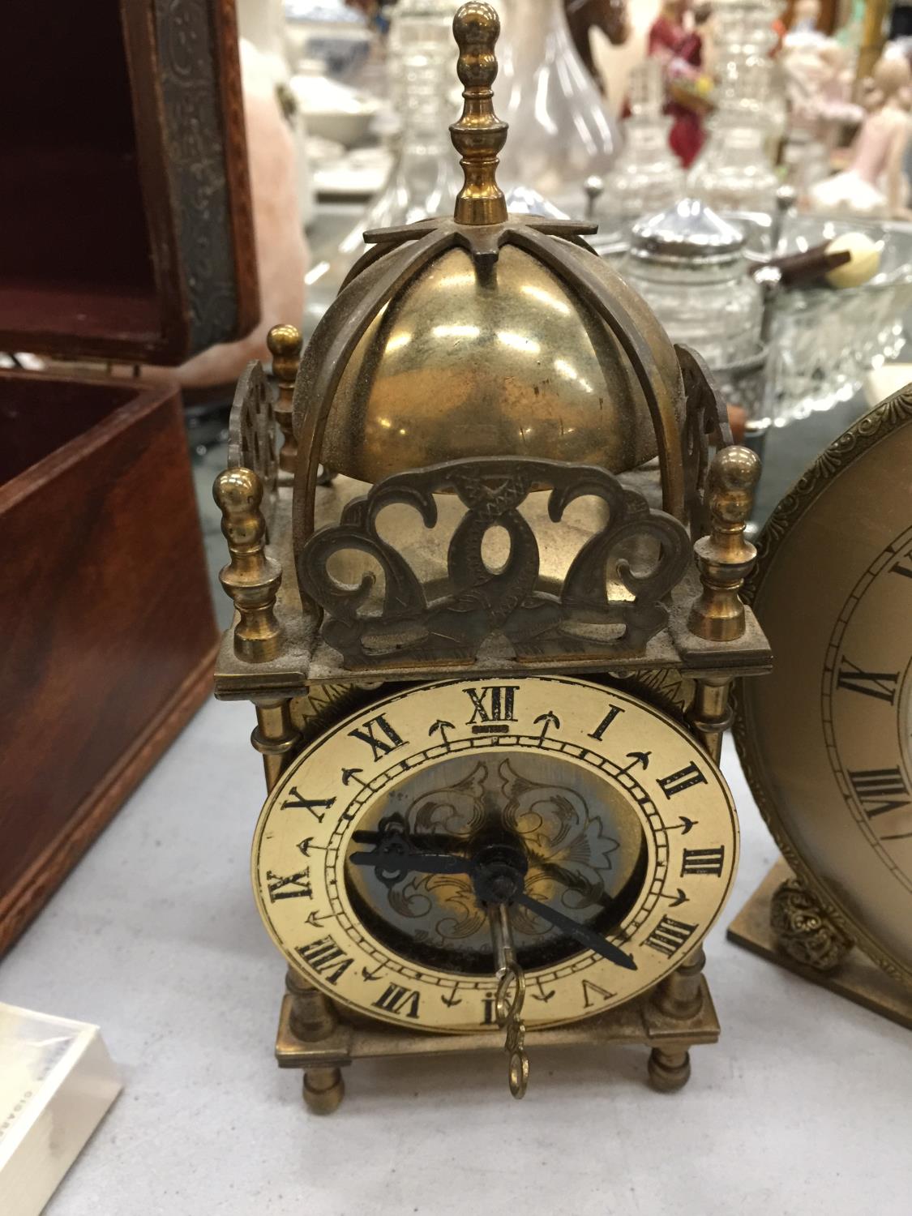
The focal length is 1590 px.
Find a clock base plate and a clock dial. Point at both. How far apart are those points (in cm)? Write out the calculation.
Clock base plate: pixel (422, 1042), depth: about 25.9 cm
Clock dial: pixel (467, 802), depth: about 24.6 cm
Difference across the image: about 4.1 cm
Depth difference = 25.9 - 24.6 = 1.3 cm
Straight-line distance = sqrt(difference across the image^2 + depth difference^2) = sqrt(4.1^2 + 1.3^2) = 4.3 cm
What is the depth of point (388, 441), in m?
0.228
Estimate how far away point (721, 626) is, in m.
0.225
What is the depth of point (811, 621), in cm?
25.5
